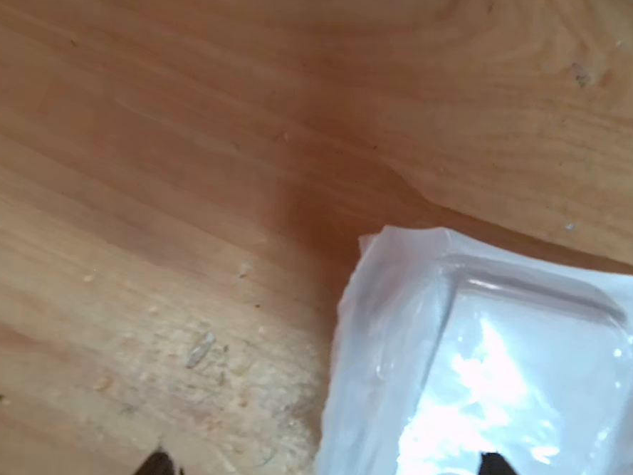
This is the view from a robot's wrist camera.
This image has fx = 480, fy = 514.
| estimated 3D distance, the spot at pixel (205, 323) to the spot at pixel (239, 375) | 0.7 inches |
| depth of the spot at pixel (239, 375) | 5.6 inches |
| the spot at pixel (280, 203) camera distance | 5.1 inches |
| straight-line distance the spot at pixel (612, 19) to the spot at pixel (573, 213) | 1.9 inches |
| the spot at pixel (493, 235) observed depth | 5.2 inches |
